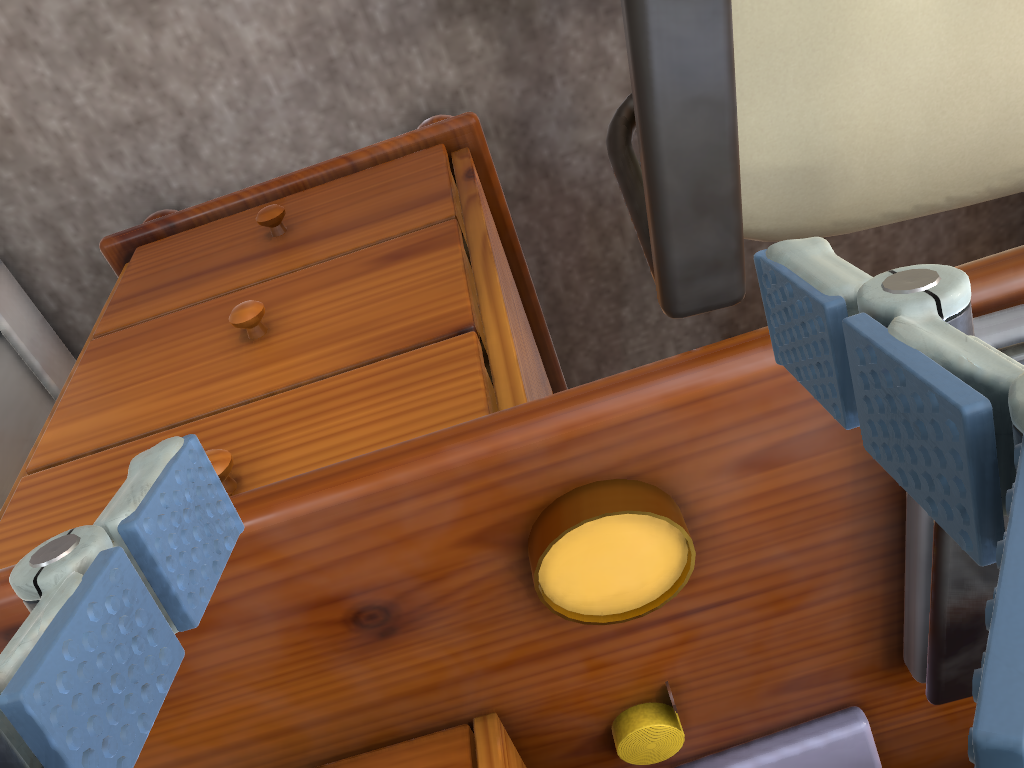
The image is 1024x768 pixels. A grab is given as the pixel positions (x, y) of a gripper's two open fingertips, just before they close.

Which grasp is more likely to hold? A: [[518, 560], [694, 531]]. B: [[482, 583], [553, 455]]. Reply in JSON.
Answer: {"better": "A", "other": "slips"}

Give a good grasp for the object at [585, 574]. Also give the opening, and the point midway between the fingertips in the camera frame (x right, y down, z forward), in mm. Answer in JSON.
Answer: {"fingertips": [[521, 567], [694, 519]], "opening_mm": 90, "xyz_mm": [48, 80, 436]}

